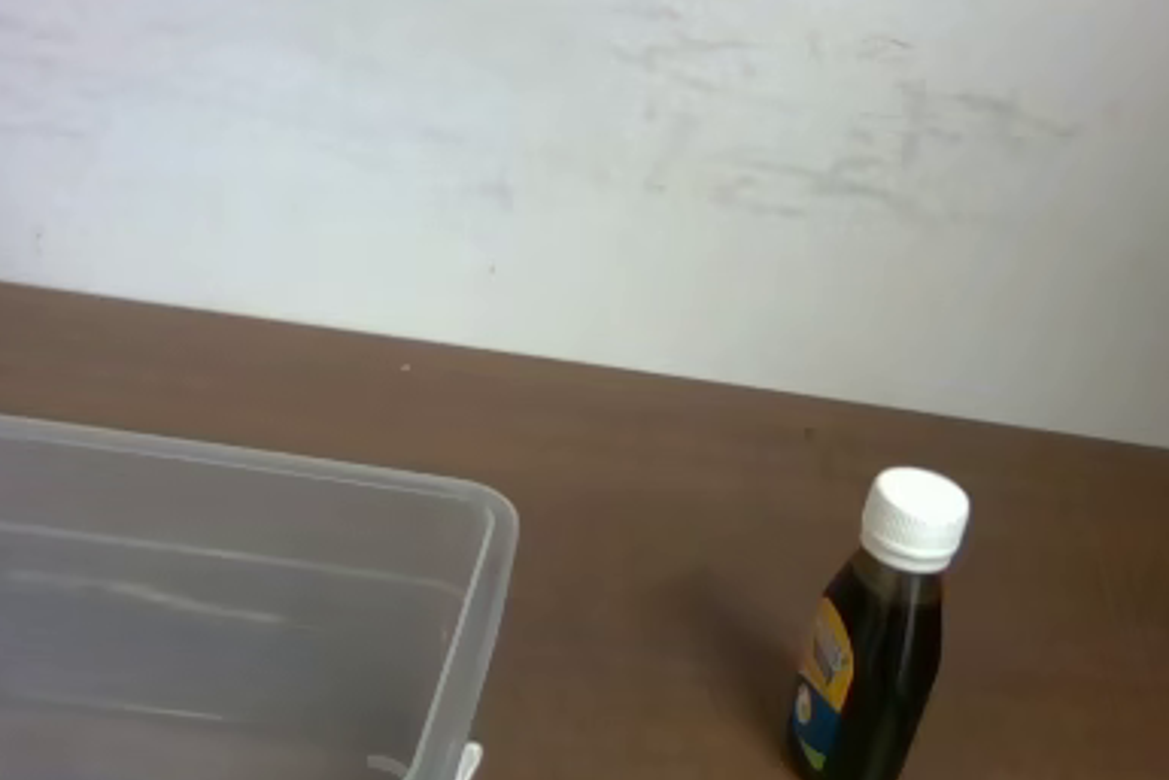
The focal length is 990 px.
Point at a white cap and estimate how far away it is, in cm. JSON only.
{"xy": [921, 505], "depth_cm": 29.4}
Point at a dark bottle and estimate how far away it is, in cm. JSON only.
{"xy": [866, 684], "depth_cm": 31.3}
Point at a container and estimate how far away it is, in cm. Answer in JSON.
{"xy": [77, 620], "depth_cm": 29.6}
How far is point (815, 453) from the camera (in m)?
0.578
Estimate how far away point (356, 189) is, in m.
0.578
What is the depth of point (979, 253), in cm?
61.4
